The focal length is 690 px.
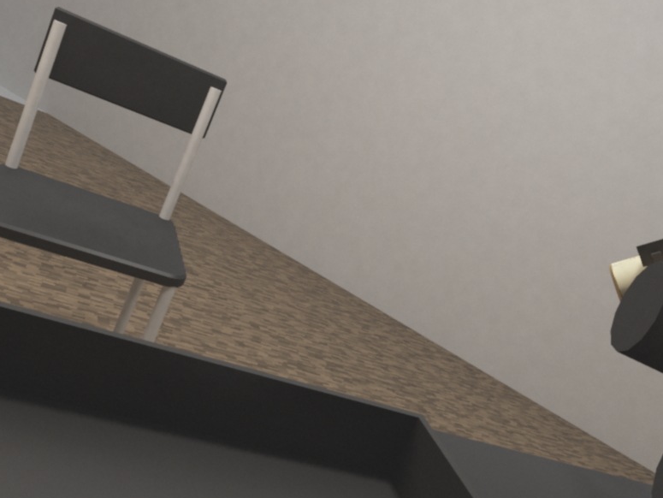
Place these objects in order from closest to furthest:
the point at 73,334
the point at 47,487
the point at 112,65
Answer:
the point at 47,487 < the point at 73,334 < the point at 112,65

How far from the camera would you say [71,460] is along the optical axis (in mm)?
527

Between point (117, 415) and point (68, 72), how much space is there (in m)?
1.230

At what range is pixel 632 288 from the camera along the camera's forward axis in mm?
745

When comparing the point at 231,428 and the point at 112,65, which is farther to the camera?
the point at 112,65

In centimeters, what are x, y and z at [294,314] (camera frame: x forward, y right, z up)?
(296.7, -15.8, -28.2)

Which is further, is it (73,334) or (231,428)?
(231,428)

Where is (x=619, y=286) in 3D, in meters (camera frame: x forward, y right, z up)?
(0.935, 0.392, -0.051)

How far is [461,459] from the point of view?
0.835 metres

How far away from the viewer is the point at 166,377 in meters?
0.608

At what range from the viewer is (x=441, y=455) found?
64.6 cm

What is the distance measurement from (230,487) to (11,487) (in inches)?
6.91

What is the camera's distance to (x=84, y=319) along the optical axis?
82.99 inches

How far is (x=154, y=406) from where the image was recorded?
615 mm

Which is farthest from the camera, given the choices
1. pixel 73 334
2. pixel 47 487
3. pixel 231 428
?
pixel 231 428

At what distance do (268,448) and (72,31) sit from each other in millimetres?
1273

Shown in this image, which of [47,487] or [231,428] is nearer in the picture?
[47,487]

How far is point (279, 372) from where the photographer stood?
2.355 meters

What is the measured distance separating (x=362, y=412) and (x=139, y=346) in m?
0.227

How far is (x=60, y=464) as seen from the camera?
51.8 centimetres

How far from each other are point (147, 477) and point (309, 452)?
0.181 m

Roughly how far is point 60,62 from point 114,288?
998 mm

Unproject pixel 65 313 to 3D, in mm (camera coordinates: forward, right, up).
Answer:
(2092, -806, -196)
